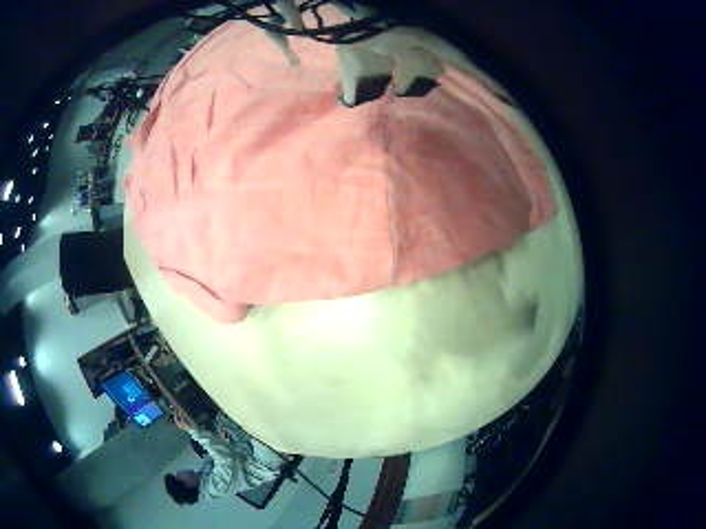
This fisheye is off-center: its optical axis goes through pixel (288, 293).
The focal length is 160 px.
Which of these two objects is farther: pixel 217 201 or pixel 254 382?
pixel 254 382

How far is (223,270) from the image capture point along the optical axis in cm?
13.0

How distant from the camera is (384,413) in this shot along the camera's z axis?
0.130m

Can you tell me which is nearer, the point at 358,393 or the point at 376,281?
the point at 376,281

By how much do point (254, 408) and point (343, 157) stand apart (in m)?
0.352

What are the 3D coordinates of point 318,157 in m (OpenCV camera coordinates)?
(0.017, -0.077, 0.076)

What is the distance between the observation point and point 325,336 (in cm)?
13.2

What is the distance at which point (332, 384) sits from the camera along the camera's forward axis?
0.487 feet

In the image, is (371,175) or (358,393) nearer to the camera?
(371,175)

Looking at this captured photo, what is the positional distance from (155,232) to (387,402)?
0.361 meters

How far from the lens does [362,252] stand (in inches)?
3.31

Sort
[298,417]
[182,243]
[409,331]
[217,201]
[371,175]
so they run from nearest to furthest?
[371,175]
[409,331]
[217,201]
[182,243]
[298,417]

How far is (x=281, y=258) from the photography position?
0.343ft

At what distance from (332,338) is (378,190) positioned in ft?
0.358

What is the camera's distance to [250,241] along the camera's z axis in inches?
4.50

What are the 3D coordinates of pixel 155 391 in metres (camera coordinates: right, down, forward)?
(-1.702, 1.262, 1.537)

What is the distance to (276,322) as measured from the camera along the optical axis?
6.00 inches

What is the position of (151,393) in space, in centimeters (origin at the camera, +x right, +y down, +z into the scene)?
(-169.3, 124.2, 144.1)

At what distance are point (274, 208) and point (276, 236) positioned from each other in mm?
19

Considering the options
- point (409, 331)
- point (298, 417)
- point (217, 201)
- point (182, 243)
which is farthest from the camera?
point (298, 417)

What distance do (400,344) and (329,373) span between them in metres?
0.070

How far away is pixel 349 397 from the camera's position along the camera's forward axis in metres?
0.144

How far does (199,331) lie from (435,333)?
291mm
